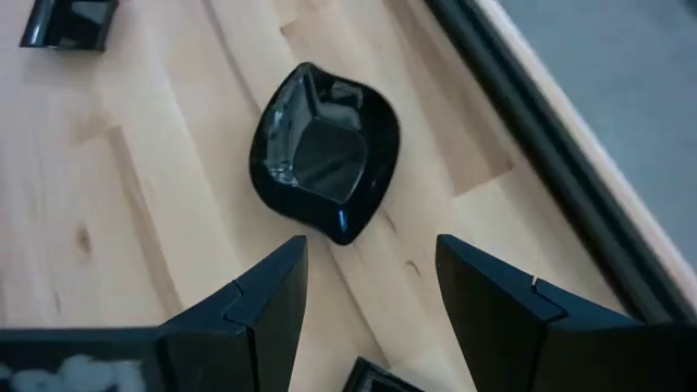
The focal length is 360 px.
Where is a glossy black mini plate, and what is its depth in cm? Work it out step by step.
Location: (325, 143)
Endpoints: (290, 217), (359, 84)
Size in pixels = √((359 - 290)² + (217 - 84)²) = 150 px
Actual size ≈ 8.7 cm
Depth = focal length · actual size / size in pixels = 360 · 8.7 / 150 = 20.9 cm
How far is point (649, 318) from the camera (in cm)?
17.6
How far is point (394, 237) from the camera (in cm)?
21.0
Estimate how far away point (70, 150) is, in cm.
24.8
